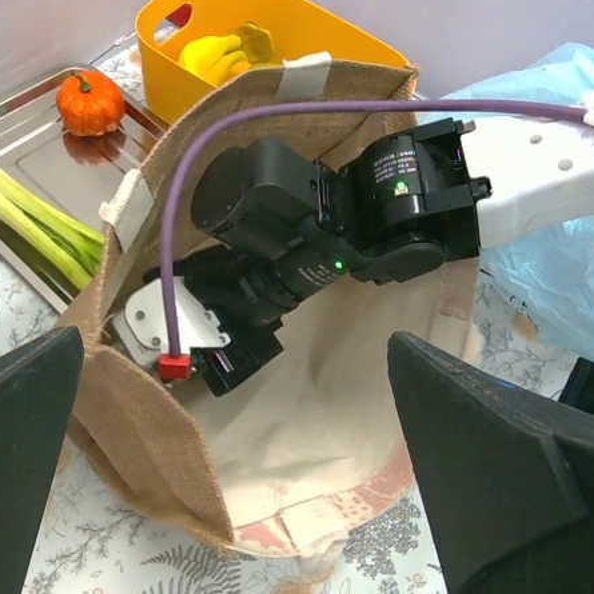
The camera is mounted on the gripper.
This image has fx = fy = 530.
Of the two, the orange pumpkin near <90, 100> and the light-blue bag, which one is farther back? orange pumpkin
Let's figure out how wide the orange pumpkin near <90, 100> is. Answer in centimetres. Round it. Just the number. 7
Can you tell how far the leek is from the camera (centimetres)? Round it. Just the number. 53
